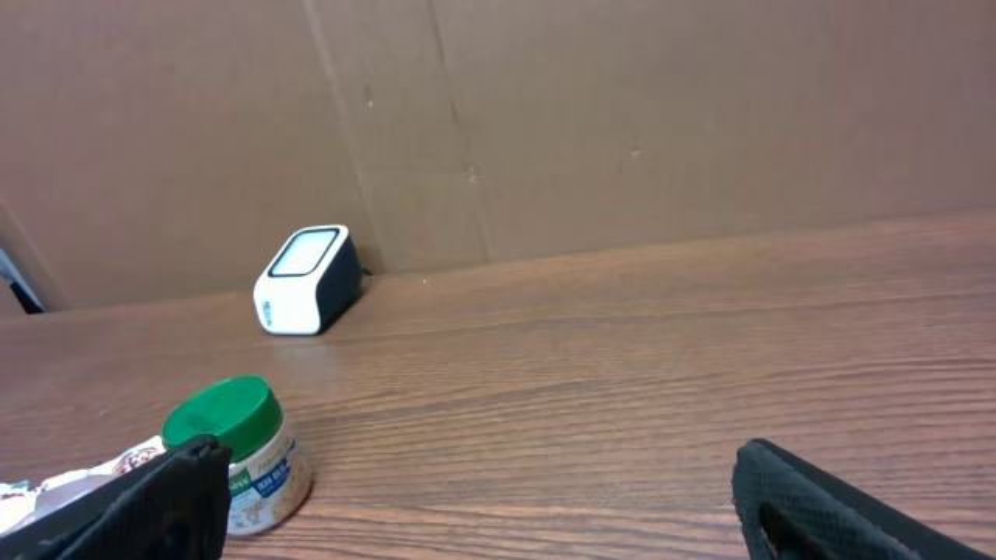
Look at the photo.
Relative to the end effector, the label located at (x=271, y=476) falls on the left.
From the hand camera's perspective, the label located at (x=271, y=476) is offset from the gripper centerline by 177 mm down.
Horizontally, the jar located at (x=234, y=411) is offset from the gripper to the left.
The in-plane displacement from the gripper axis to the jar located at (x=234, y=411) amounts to 163 mm left and 135 mm down.
